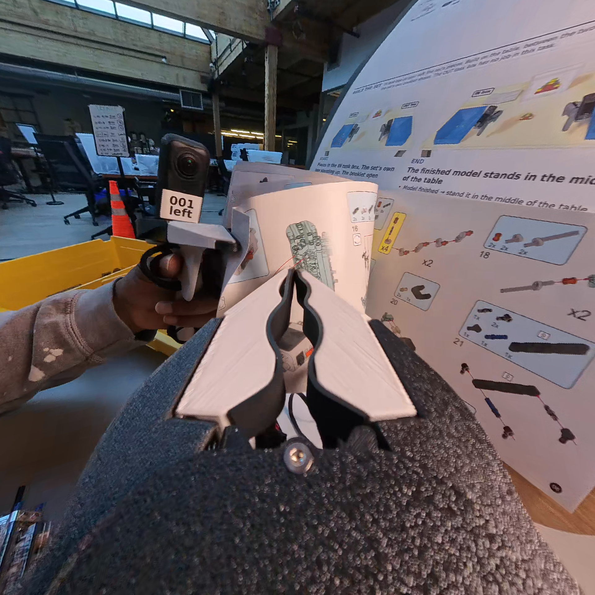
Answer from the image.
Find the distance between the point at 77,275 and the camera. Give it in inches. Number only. 22.8
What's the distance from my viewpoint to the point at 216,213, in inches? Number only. 178.6
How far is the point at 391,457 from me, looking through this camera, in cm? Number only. 5.2
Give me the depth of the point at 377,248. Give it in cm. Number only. 20.5
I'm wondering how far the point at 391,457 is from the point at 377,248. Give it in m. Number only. 0.176
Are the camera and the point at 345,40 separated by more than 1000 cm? no
